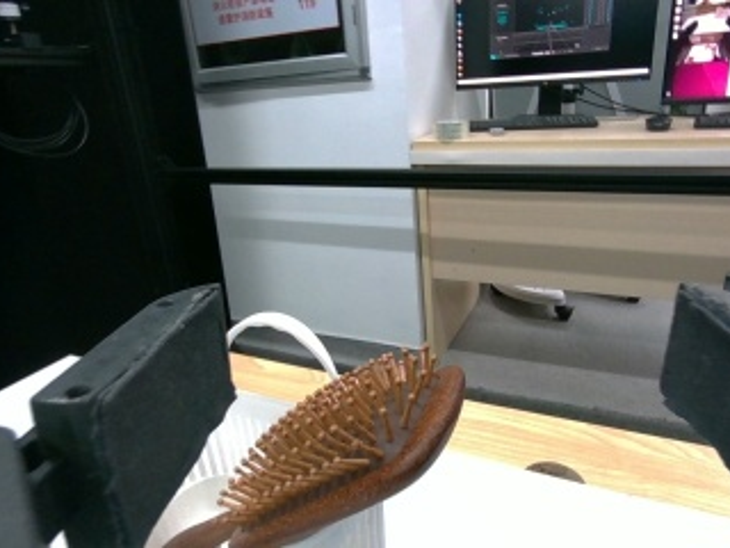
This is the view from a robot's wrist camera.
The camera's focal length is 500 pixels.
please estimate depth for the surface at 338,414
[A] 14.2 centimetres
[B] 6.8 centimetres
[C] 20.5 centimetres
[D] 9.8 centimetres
C
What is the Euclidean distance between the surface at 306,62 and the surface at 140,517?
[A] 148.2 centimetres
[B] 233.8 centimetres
A
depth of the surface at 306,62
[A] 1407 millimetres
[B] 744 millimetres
A
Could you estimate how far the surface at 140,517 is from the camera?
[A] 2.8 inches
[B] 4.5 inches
A
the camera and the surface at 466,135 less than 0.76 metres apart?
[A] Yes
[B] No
B
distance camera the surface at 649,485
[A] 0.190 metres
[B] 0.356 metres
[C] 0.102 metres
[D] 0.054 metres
B
